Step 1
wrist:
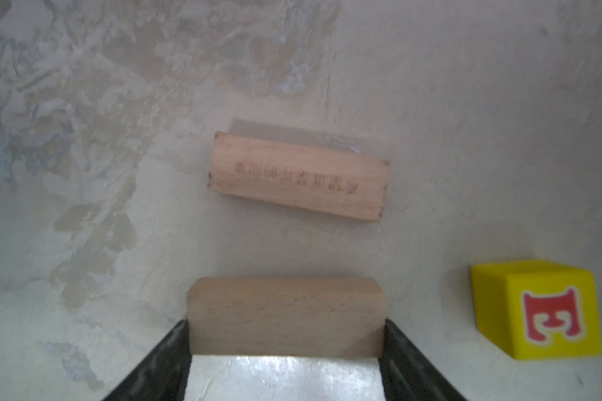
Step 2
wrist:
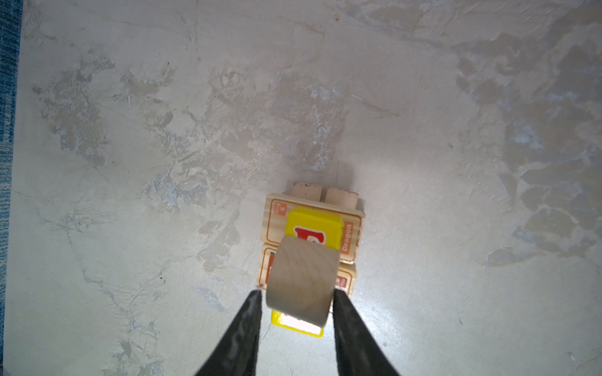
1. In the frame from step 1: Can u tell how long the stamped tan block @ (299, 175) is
roughly 7.4 centimetres
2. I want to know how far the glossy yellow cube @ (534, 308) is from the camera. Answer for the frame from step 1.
roughly 8.3 centimetres
